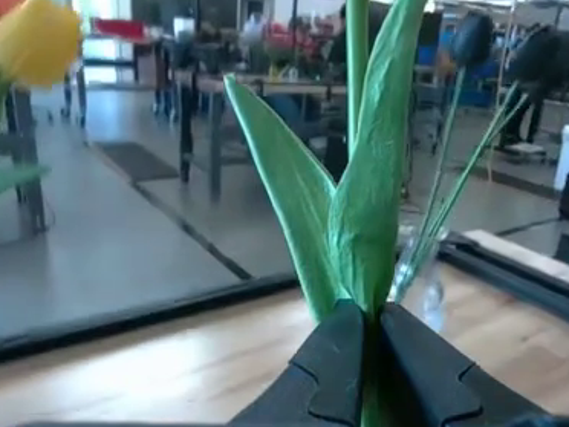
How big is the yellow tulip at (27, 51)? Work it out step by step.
Actual size ≈ 4.4 cm
Edge pixels: (7, 78), (63, 7)
Apparent size = √((63 - 7)² + (78 - 7)²) = 90 px
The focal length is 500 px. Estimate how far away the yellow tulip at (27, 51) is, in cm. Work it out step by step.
Distance = focal length × actual size / apparent size = 500 × 4.4 / 90 = 24.4 cm
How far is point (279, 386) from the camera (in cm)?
6.8
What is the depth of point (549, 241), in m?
3.47
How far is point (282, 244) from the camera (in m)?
3.15
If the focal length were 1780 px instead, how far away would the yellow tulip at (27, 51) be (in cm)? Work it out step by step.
Distance = focal length × actual size / apparent size = 1780 × 4.4 / 90 = 87.0 cm
